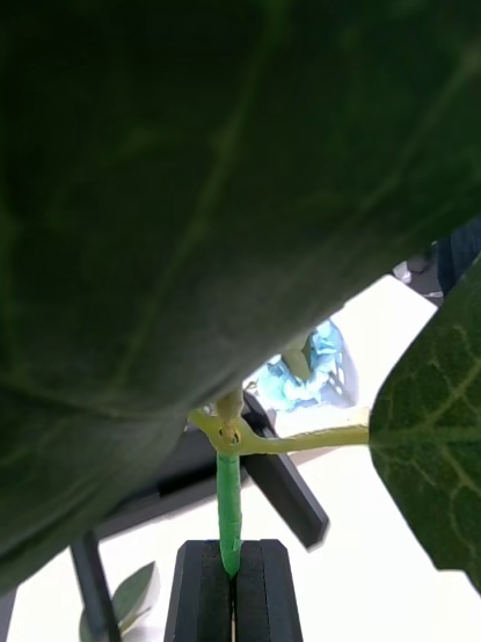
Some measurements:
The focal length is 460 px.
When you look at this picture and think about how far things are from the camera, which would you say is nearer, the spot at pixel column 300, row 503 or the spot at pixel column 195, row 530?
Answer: The spot at pixel column 300, row 503
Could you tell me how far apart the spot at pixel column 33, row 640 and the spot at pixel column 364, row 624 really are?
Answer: 36.2 cm
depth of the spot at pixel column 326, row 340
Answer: 63.0 cm
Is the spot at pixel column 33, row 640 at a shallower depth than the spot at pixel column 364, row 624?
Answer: No
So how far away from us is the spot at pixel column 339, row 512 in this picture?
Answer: 52.4 cm
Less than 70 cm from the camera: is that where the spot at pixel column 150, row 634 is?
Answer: Yes
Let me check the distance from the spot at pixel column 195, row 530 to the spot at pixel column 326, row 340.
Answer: 29.9 cm
